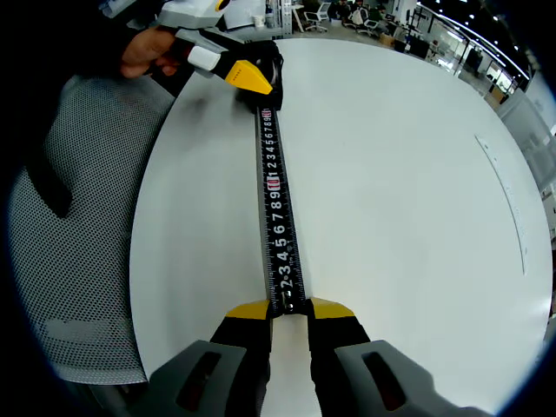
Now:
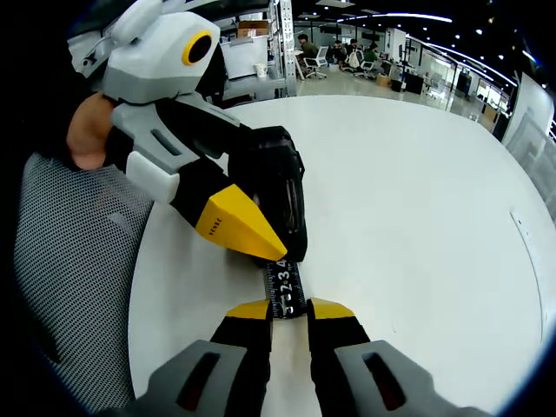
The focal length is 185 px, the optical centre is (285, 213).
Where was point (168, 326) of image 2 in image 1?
[183, 158]
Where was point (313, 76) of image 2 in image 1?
[313, 29]
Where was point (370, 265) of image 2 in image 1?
[327, 115]
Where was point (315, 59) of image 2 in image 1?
[316, 13]
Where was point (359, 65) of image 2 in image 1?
[362, 23]
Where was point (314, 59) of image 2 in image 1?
[314, 13]
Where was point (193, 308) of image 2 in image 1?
[204, 142]
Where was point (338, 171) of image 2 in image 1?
[311, 76]
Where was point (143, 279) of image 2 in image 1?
[165, 141]
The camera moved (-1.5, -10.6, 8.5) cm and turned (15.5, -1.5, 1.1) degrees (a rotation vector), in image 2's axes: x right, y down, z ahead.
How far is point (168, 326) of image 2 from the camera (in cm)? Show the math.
Match in image 1: (183, 158)
Lens distortion: too large to triangulate
Depth by eye ≈ 11.2 cm
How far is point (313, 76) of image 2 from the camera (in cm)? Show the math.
Match in image 1: (313, 29)
Lens distortion: too large to triangulate
Depth by eye ≈ 326.7 cm
